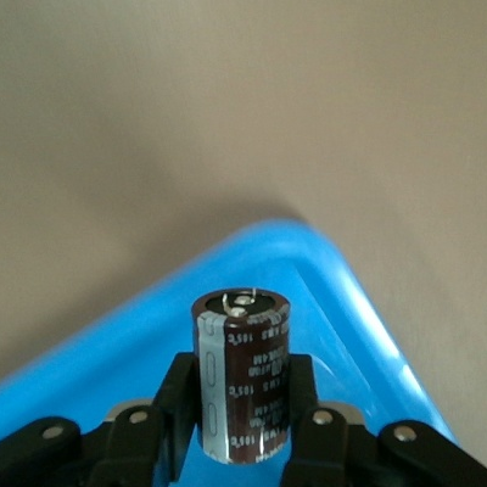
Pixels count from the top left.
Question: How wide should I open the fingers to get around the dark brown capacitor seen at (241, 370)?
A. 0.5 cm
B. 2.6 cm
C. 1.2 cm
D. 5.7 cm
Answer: B.

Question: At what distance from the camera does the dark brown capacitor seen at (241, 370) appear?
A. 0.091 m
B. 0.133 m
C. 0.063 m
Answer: B.

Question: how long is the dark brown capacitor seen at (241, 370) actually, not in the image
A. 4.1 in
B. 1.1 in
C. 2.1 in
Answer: C.

